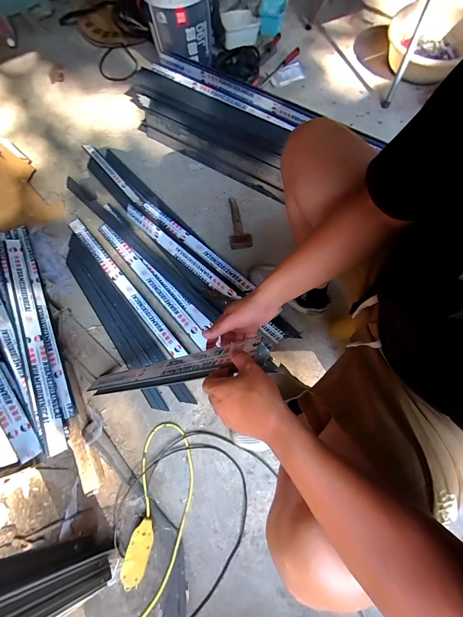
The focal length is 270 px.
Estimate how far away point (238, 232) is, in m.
0.988
